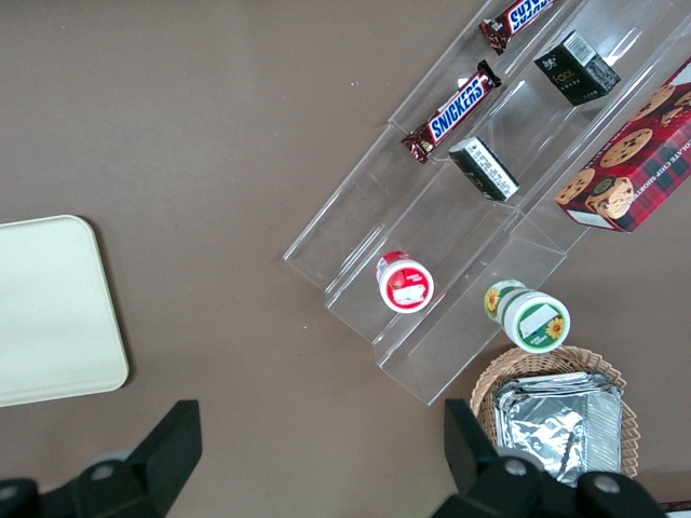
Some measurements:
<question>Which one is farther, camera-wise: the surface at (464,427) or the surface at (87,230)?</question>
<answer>surface at (87,230)</answer>
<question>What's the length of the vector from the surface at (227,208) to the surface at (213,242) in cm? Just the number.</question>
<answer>5.0</answer>
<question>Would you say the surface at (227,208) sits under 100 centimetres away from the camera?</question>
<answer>yes</answer>
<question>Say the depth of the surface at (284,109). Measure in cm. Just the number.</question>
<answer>56.1</answer>
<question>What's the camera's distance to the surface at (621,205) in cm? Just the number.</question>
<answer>35.4</answer>
